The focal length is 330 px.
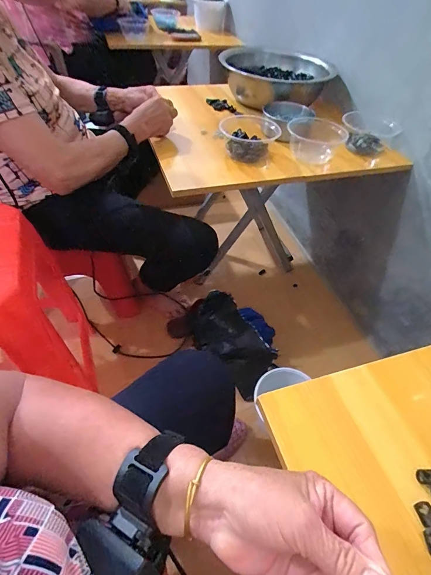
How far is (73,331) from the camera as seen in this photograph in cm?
99.5

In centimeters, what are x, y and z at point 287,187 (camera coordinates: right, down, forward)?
(32.7, -45.4, 147.7)

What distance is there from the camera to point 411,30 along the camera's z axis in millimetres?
777

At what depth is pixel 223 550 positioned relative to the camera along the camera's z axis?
0.689ft

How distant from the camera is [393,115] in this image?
0.826 metres

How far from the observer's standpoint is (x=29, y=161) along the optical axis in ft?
2.091

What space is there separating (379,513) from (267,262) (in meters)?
1.051

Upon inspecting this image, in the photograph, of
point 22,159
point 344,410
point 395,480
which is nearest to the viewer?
point 395,480

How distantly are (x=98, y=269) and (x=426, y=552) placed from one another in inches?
33.37

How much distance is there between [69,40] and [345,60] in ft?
3.973

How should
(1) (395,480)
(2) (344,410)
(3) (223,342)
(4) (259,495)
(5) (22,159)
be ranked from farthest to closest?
(3) (223,342)
(5) (22,159)
(2) (344,410)
(1) (395,480)
(4) (259,495)

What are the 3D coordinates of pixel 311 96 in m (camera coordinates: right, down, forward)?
(0.287, -0.569, 0.973)

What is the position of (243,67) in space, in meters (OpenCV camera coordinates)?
(0.088, -0.698, 1.038)

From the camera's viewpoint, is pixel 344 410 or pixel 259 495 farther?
pixel 344 410

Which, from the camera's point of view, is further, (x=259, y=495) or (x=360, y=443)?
(x=360, y=443)

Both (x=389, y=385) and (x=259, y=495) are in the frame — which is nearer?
(x=259, y=495)

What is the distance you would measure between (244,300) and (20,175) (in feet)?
2.509

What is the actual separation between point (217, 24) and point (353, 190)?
1.451 metres

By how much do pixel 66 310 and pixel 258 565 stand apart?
882 millimetres

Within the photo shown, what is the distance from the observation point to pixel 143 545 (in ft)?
0.728

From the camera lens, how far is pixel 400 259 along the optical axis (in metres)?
0.938

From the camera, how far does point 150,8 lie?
1527mm

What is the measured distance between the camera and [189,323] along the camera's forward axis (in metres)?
1.019
